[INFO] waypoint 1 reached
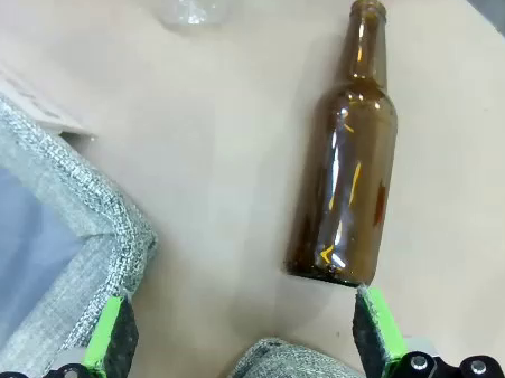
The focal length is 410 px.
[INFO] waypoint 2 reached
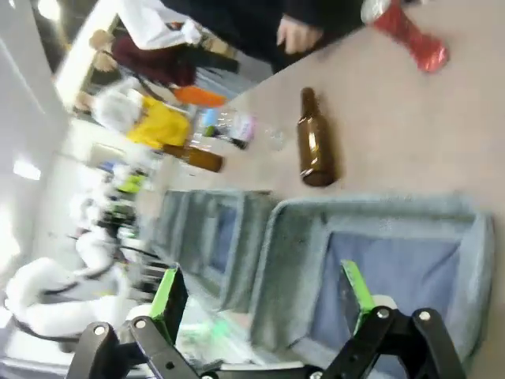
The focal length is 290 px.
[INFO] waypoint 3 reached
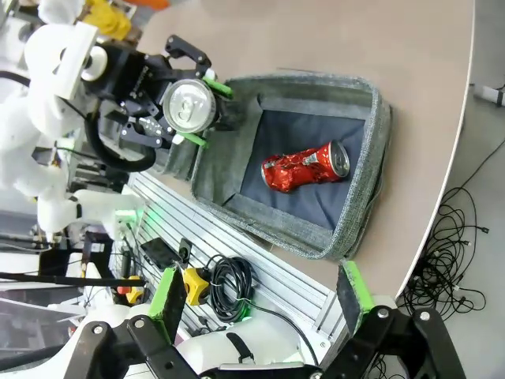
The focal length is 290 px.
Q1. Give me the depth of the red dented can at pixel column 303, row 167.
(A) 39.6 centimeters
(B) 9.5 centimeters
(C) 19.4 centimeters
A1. A

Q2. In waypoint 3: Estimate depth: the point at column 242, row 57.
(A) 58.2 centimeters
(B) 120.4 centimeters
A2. A

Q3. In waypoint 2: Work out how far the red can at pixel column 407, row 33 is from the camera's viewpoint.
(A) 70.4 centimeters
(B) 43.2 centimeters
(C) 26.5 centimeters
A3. C

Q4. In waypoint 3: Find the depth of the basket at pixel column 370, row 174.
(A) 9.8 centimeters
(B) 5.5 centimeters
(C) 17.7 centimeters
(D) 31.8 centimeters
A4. D

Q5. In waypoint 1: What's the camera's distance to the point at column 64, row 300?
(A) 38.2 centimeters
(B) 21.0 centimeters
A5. B

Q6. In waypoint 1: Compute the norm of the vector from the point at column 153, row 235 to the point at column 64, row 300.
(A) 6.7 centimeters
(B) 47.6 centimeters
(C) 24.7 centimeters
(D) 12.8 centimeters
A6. A

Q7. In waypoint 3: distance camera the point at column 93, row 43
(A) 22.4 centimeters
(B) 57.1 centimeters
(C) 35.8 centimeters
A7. A

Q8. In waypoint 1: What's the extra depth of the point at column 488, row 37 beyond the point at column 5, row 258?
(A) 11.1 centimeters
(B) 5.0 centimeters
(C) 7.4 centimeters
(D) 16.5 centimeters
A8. A

